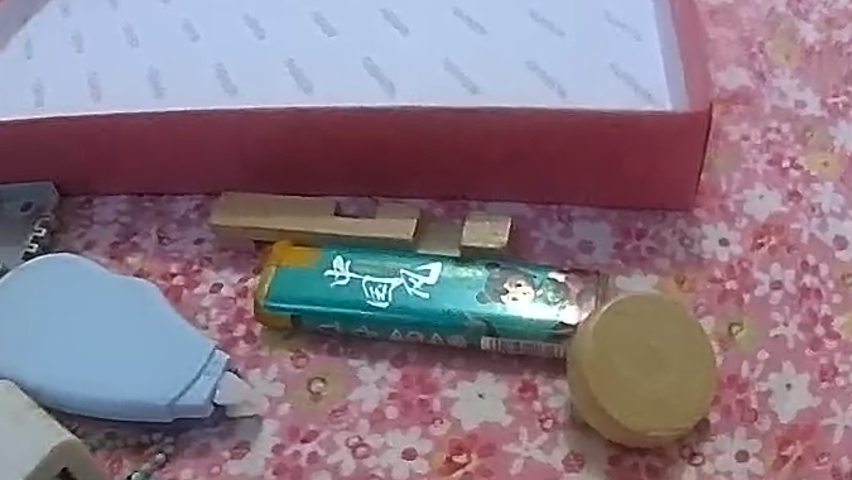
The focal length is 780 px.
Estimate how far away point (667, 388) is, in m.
0.149
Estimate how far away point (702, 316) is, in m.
0.174
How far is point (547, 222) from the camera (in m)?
0.197
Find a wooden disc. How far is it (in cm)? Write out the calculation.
Location: (643, 361)
Opposite edges: (590, 318), (695, 424)
Size in the image = sqrt((695 - 590)^2 + (424 - 318)^2) = 149 px
Real size: about 3.0 cm
Depth = focal length * real size / size in the image = 780 * 3.0 / 149 = 15.7 cm
